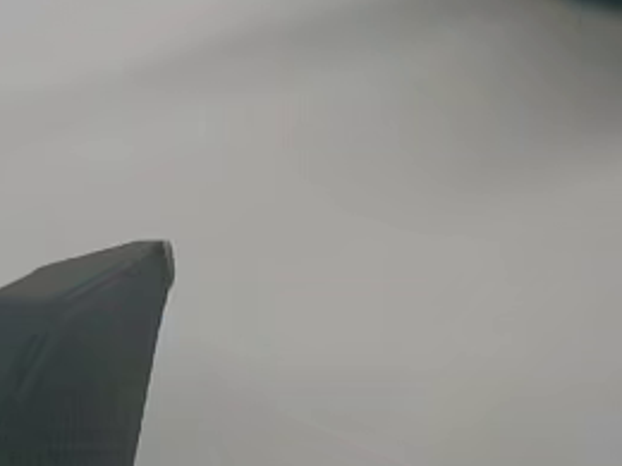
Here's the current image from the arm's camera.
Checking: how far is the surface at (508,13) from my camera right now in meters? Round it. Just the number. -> 0.23
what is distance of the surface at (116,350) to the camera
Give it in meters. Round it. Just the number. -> 0.09
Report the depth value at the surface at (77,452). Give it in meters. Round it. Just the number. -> 0.08
